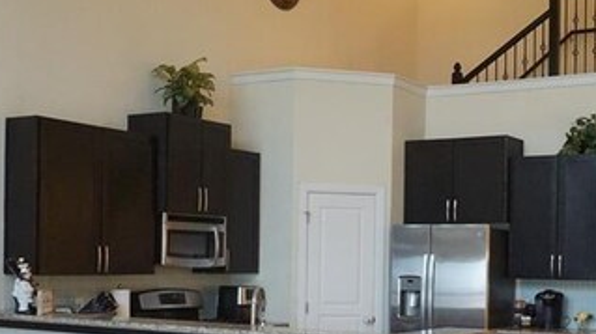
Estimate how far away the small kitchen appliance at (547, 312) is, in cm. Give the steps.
Opposite edges: (549, 288), (549, 330)
Physical span ≈ 35.9 cm
Span in the image = 330 − 288 = 42 px
Focal length ≈ 890 px
Depth = focal length × physical span / span in the image = 890 × 35.9 / 42 = 760.7 cm
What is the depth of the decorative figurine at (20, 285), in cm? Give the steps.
Opposite edges: (20, 257), (26, 314)
Physical span ≈ 36.0 cm
Span in the image = √((26 − 20)² + (314 − 257)²) = 57 px
Depth = focal length × physical span / span in the image = 890 × 36.0 / 57 = 562.1 cm
